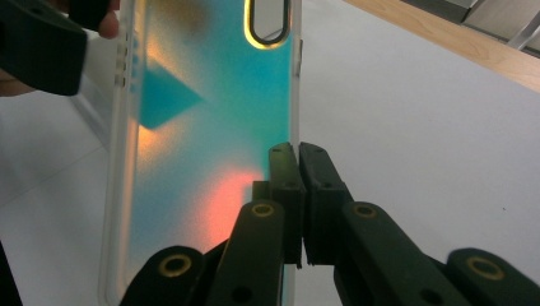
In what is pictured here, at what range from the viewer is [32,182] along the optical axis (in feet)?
0.863

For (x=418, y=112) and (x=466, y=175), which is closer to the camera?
(x=466, y=175)

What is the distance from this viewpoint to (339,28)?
1.261 ft

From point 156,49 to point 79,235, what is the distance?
0.686ft

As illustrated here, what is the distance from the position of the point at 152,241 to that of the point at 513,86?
0.405 m

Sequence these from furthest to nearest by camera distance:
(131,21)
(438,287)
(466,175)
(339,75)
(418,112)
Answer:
(339,75)
(418,112)
(466,175)
(131,21)
(438,287)

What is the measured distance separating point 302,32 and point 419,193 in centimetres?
25.8

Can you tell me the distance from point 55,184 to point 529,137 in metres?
0.469

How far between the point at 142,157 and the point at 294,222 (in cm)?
6.2

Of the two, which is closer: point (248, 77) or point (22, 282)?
point (248, 77)

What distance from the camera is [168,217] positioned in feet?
0.324

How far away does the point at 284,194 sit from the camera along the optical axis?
0.069 meters

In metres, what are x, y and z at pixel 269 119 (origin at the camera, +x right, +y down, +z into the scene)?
(0.000, -0.013, 0.104)

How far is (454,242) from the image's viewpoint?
0.732 ft

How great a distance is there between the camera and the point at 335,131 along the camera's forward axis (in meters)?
0.288

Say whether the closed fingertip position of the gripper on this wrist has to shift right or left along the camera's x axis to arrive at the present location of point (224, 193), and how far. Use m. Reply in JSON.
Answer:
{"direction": "left", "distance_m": 0.025}

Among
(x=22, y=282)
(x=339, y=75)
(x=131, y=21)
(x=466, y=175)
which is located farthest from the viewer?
(x=339, y=75)

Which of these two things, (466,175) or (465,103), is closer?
(466,175)

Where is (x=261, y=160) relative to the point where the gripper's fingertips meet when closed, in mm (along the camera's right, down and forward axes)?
(-12, -4, -9)

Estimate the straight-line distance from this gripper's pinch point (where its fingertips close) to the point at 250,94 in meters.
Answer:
0.033

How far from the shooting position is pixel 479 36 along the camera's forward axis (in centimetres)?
40.5

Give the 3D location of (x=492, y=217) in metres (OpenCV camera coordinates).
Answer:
(0.189, 0.055, 0.233)

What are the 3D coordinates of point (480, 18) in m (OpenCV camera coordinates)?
(1.209, -0.768, 1.573)

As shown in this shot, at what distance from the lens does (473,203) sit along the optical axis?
0.791ft

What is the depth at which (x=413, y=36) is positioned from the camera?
0.371 m

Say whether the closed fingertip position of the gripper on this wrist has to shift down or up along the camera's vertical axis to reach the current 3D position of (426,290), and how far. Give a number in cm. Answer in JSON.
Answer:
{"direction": "down", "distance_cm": 1.6}
